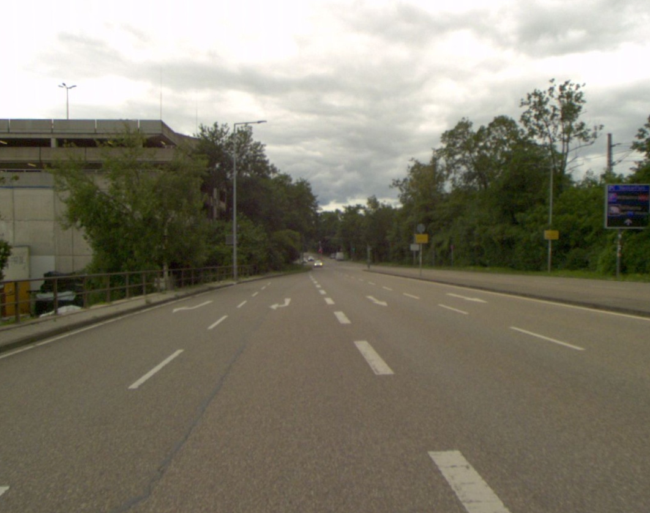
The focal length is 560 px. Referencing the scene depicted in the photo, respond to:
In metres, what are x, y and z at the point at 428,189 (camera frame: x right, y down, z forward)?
(14.50, -9.41, 78.46)

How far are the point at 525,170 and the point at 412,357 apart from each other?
136 feet

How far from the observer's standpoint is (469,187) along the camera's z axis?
6227cm

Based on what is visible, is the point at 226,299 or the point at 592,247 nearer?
the point at 226,299

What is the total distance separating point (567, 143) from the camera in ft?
145

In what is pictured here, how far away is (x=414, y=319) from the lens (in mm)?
14175

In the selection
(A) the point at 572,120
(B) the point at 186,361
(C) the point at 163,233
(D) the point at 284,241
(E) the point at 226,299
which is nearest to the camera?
(B) the point at 186,361

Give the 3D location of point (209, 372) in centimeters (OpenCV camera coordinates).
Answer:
(-175, 176, 838)

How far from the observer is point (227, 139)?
207ft

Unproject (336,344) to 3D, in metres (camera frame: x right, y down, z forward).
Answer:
(0.23, 1.71, 10.79)

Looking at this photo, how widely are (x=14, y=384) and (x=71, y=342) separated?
13.6ft

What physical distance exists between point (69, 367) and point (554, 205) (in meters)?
40.1

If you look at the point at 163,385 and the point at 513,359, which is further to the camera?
the point at 513,359

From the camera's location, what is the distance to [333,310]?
1772 cm

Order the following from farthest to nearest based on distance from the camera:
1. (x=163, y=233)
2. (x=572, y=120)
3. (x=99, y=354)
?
(x=572, y=120)
(x=163, y=233)
(x=99, y=354)

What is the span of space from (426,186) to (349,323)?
6716 centimetres

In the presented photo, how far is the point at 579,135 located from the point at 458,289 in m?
24.2

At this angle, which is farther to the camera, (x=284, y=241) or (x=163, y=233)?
(x=284, y=241)

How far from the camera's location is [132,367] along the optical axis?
897 centimetres

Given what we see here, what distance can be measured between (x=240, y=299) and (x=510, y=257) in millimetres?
30160

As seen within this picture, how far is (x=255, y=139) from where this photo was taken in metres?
64.9

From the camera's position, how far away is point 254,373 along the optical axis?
829 cm

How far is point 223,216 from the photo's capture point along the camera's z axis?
63277 mm
